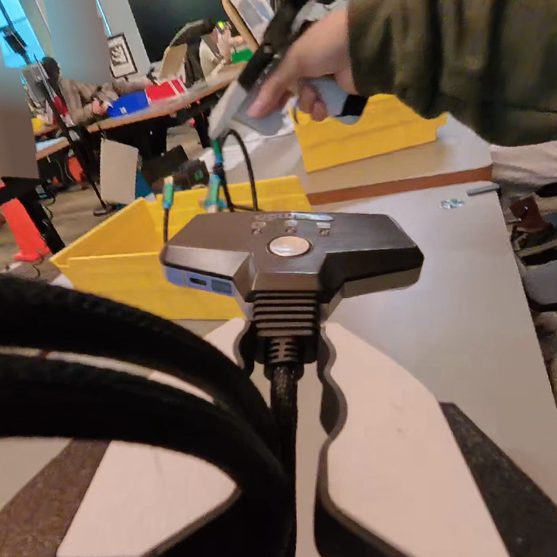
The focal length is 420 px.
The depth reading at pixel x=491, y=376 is 34 centimetres.
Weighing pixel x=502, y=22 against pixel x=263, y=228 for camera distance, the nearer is pixel x=263, y=228.
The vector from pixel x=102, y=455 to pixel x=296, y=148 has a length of 115 centimetres.
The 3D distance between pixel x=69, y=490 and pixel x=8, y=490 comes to 40 centimetres.
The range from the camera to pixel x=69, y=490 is 7 centimetres.
